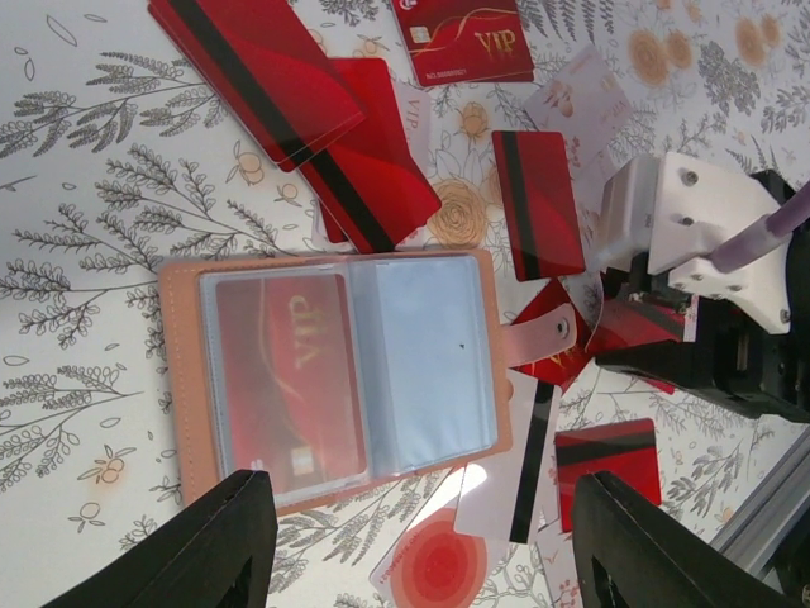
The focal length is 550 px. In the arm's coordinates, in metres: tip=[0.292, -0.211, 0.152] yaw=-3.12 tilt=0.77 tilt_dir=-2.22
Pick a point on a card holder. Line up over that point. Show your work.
Card holder: pixel (341, 355)
Going straight down, the gripper lands at: (245, 436)
Gap right in the picture ≈ 0.039 m
Gap up in the picture ≈ 0.032 m
Picture right, in the arm's axes = (cos(yaw), sin(yaw)) = (cos(-3.12), sin(-3.12)) = (-1.000, -0.022)
Picture up, in the arm's axes = (-sin(yaw), cos(yaw)) = (0.022, -1.000)
Move = gap right × picture right + gap up × picture up = 0.039 × (-1.000, -0.022) + 0.032 × (0.022, -1.000) = (-0.038, -0.033) m
Target = tip + move = (0.292, -0.211) + (-0.038, -0.033) = (0.254, -0.244) m
Length of the move = √((-0.038)² + (-0.033)²) = 0.050 m
Lined up already (within 0.02 m)? 0.050 ≥ 0.02, so no
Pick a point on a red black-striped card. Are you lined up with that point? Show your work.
Red black-striped card: pixel (247, 44)
Going straight down, the gripper lands at: (245, 436)
Gap right in the picture ≈ -0.003 m
Gap up in the picture ≈ 0.165 m
Picture right, in the arm's axes = (cos(yaw), sin(yaw)) = (cos(-3.12), sin(-3.12)) = (-1.000, -0.022)
Picture up, in the arm's axes = (-sin(yaw), cos(yaw)) = (0.022, -1.000)
Move = gap right × picture right + gap up × picture up = -0.003 × (-1.000, -0.022) + 0.165 × (0.022, -1.000) = (0.007, -0.165) m
Target = tip + move = (0.292, -0.211) + (0.007, -0.165) = (0.299, -0.376) m
Length of the move = √(0.007² + (-0.165)²) = 0.165 m
Lined up (within 0.02 m)? 0.165 ≥ 0.02, so no
